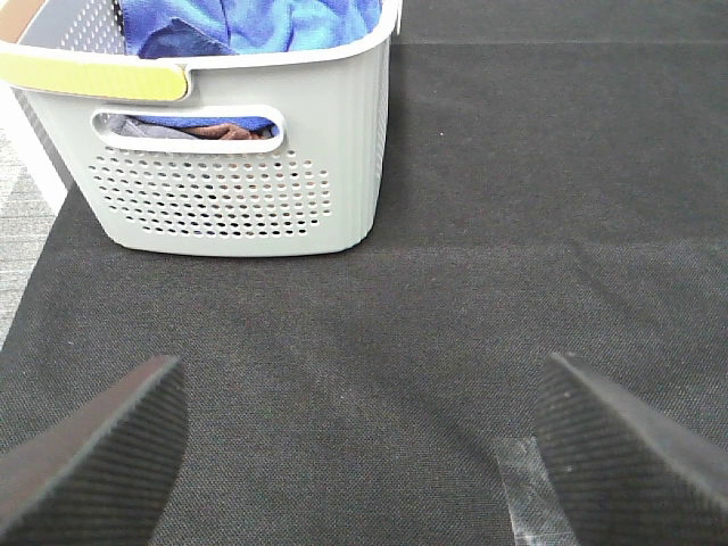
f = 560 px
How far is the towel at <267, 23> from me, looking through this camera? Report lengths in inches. 22.7 in
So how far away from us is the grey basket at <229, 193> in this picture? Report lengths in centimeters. 40.6 cm
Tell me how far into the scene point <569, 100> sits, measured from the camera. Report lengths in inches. 24.0 in
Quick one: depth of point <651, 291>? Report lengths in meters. 0.444 m
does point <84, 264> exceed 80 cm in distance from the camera no
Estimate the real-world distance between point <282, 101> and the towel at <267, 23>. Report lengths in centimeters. 27.8 cm
